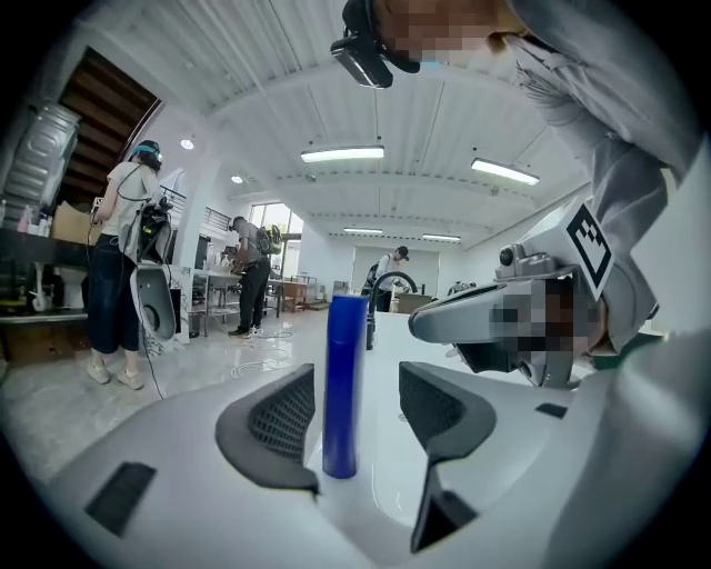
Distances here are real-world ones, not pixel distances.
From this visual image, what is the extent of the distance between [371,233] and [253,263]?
3633 millimetres

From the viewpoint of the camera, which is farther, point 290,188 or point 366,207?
point 366,207

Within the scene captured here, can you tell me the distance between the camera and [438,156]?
6.545ft

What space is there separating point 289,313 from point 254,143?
3276mm

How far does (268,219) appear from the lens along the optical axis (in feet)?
16.145

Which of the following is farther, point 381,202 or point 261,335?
point 381,202

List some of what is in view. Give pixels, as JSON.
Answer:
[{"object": "bottle", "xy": [344, 377]}]

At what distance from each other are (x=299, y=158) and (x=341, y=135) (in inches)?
35.06

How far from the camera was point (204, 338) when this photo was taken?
4.781 ft

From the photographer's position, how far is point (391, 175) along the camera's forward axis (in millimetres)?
2616

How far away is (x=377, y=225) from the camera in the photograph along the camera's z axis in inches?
173.96

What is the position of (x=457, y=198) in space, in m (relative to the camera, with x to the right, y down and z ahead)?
(2.139, -1.781, 2.963)

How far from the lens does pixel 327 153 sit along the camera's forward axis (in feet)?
6.188

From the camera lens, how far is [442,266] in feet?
16.031

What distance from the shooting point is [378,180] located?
8.737 feet

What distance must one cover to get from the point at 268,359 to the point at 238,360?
270 mm

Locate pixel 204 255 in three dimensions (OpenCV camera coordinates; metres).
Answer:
(-2.131, -0.403, 1.894)

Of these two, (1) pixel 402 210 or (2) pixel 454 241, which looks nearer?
(1) pixel 402 210
